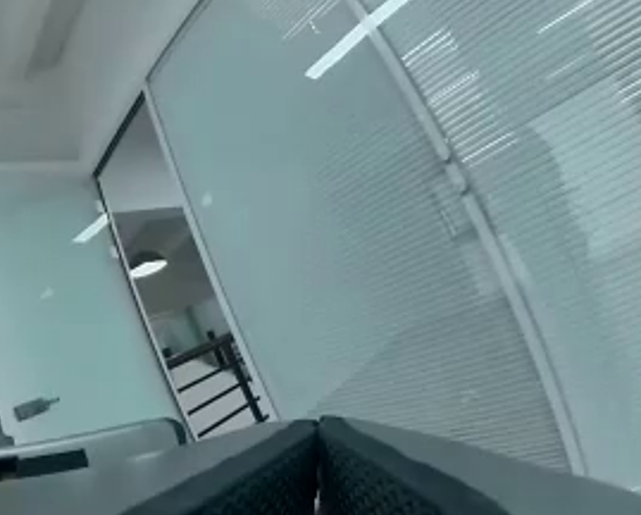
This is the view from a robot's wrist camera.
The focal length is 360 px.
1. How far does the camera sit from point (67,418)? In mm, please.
Somewhere near 1630 millimetres.
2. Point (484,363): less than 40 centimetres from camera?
Nope
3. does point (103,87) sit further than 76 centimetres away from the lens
Yep
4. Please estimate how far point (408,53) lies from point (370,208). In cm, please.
My estimate is 47.5 centimetres.
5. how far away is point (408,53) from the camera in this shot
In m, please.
0.931 metres or so.
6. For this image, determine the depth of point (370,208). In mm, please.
1089 millimetres.
